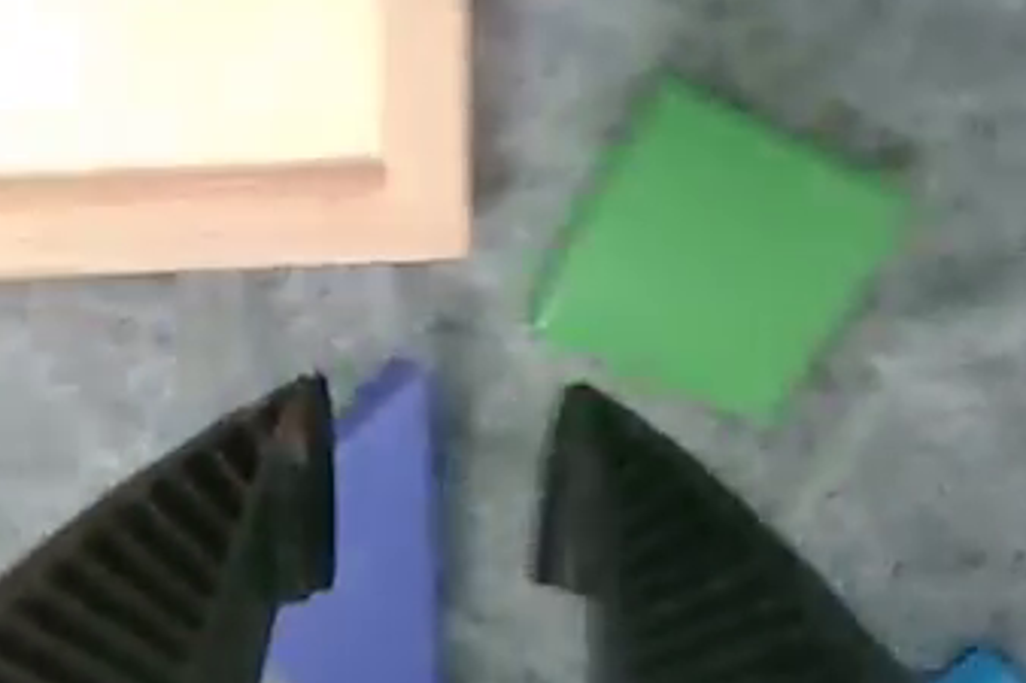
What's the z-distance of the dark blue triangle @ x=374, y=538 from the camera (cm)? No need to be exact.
approx. 18 cm

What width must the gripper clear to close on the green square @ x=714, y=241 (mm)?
approx. 36 mm

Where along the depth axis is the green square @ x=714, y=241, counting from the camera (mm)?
approx. 165 mm

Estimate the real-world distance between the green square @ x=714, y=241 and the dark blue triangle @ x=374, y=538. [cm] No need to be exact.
approx. 6 cm

